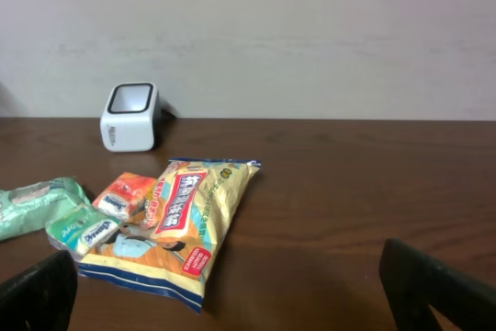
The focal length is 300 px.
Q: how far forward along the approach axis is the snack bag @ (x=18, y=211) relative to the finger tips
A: 20.5 centimetres
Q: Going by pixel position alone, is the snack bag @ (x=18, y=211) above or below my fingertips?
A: above
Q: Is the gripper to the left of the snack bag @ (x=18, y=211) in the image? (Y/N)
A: N
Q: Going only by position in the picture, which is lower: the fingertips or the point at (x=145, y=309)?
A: the point at (x=145, y=309)
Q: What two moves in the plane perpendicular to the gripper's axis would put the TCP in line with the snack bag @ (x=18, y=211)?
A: left by 22.8 centimetres, down by 11.3 centimetres
